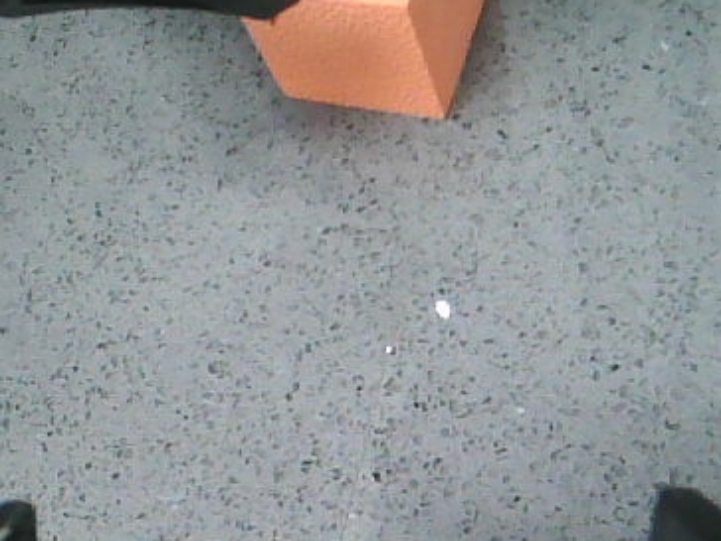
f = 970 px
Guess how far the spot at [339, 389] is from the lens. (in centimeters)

29.9

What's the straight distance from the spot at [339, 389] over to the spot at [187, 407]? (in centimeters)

5.1

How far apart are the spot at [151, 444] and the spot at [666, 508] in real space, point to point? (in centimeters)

22.4

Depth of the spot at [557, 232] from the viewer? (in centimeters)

30.3

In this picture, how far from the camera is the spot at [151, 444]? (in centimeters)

30.7

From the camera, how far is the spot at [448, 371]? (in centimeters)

29.3

